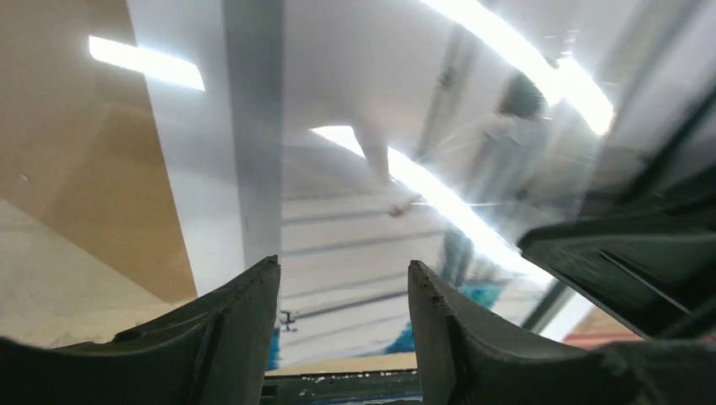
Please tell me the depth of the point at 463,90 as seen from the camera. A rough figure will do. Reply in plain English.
It's about 16 cm away.

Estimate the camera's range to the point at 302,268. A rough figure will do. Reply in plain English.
Roughly 21 cm from the viewpoint.

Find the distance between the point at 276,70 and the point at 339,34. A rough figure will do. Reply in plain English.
~3 cm

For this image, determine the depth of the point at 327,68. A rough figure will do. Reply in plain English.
About 14 cm from the camera.

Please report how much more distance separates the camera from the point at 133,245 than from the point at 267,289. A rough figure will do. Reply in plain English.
The point at 133,245 is 5 cm farther back.

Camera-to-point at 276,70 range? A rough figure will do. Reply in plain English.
It's roughly 13 cm from the lens.

